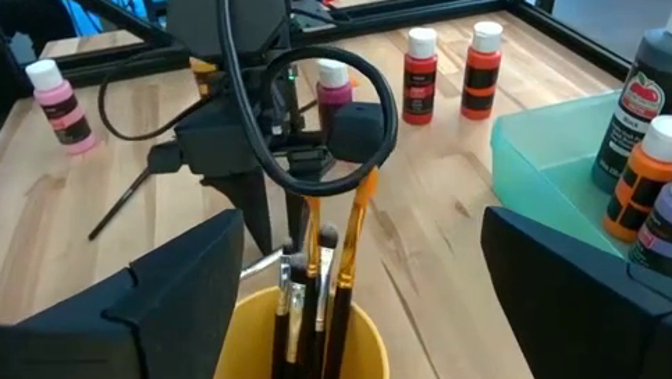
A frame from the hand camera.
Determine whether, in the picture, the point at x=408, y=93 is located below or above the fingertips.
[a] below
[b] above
b
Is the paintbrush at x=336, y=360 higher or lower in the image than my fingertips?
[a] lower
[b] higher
a
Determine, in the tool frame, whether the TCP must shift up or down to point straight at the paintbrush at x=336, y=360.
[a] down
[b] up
a
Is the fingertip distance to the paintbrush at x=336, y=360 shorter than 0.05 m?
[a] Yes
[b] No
b
